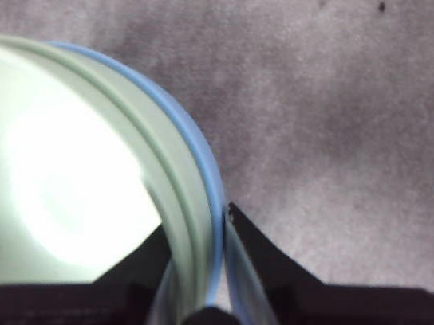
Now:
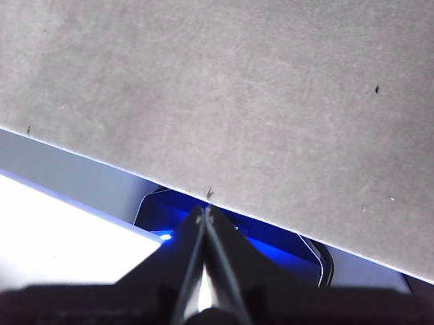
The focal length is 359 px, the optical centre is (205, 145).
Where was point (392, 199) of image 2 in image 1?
out of view
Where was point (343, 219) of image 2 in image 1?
out of view
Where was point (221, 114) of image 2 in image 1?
out of view
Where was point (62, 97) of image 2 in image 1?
hidden
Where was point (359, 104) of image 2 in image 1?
out of view
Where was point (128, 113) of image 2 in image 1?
out of view
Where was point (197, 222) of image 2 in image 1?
on the gripper
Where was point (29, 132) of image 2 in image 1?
out of view
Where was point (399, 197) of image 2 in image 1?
out of view
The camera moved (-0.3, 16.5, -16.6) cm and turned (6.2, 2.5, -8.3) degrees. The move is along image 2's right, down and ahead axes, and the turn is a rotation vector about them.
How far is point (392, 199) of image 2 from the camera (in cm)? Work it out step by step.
In image 1: out of view, so can't triangulate
Estimated depth ≈ 27.5 cm
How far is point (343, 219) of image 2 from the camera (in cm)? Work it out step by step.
In image 1: out of view, so can't triangulate
Estimated depth ≈ 28.5 cm
